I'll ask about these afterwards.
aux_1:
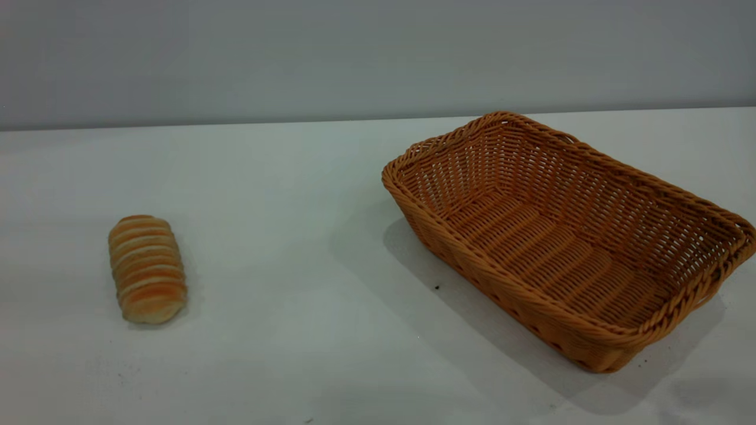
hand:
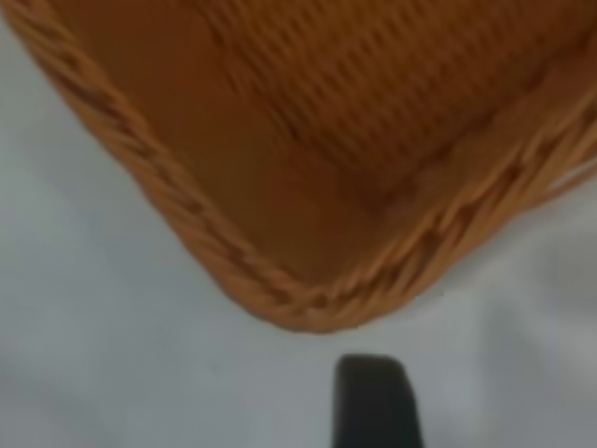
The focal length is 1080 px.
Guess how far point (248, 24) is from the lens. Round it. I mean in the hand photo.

0.39 meters

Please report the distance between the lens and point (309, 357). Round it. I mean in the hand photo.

0.39 meters

